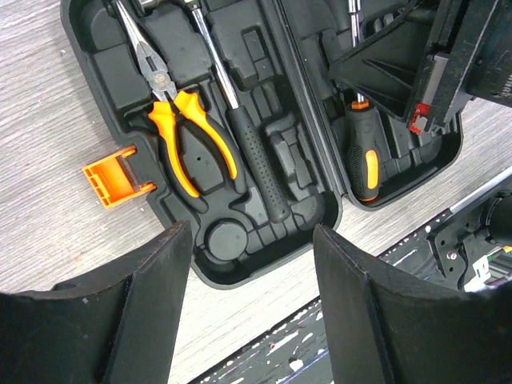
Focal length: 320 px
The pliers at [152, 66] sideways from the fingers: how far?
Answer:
0.074 m left
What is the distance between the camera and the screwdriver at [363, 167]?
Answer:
Approximately 0.288 m
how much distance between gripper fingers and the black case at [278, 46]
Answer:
Approximately 0.162 m
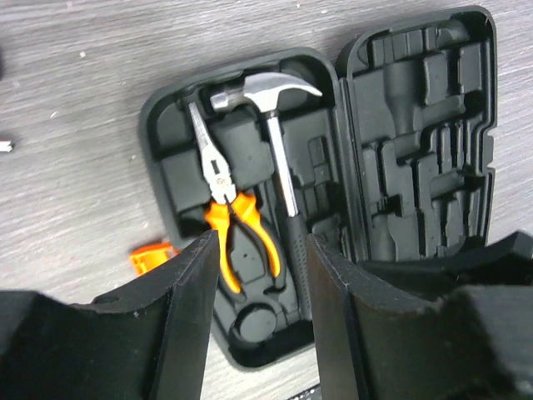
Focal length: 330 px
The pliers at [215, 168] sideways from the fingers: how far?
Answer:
0.035 m left
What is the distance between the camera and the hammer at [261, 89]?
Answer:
Approximately 0.215 m
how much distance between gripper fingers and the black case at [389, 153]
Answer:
Approximately 0.176 m
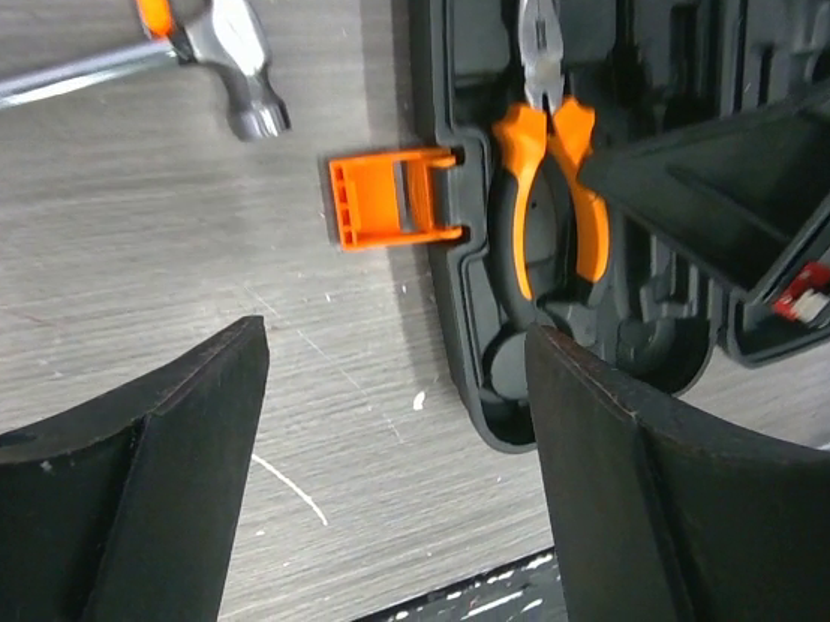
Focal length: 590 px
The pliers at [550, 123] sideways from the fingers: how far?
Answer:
0.060 m right
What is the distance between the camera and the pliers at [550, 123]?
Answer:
Approximately 0.231 m
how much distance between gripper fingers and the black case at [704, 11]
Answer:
Approximately 0.214 m
